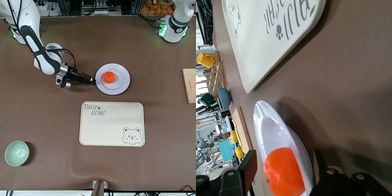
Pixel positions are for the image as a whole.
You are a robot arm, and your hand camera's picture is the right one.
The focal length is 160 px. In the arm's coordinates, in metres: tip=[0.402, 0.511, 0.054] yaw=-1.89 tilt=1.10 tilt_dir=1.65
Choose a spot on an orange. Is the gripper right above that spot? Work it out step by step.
Orange: pixel (284, 171)
Where the gripper would land: (298, 150)
Gap right in the image ≈ -0.023 m
Gap up in the image ≈ -0.055 m
Image right, in the arm's axes = (cos(yaw), sin(yaw)) = (cos(-1.89), sin(-1.89)) = (-0.314, -0.949)
Image up, in the arm's axes = (-sin(yaw), cos(yaw)) = (0.949, -0.314)
Move = gap right × image right + gap up × image up = -0.023 × (-0.314, -0.949) + (-0.055) × (0.949, -0.314) = (-0.045, 0.039) m
Goal = tip + move = (0.402, 0.511) + (-0.045, 0.039) = (0.357, 0.550) m
Length of the move = √((-0.045)² + 0.039²) = 0.060 m
Lined up (within 0.02 m)? 0.060 ≥ 0.02, so no
